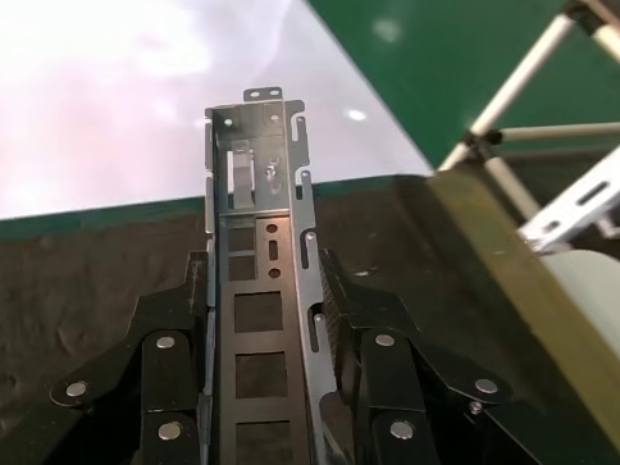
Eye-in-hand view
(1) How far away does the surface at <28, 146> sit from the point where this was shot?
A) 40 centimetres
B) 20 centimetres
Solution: A
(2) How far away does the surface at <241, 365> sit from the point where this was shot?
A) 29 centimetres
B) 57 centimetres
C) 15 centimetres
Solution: C
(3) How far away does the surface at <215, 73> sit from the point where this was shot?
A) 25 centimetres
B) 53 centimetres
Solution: B
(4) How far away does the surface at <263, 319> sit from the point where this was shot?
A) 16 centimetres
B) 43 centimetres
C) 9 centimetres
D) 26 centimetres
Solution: A
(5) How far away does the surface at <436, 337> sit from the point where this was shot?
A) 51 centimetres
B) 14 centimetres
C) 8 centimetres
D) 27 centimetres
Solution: D
